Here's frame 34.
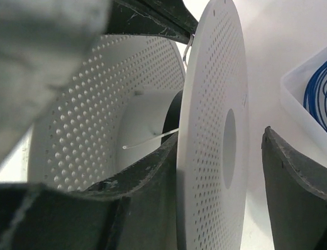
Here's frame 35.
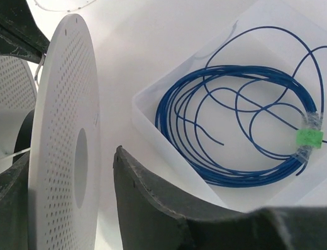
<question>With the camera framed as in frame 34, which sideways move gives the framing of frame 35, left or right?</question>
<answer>Right</answer>
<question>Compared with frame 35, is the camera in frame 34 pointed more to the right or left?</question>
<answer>Left</answer>
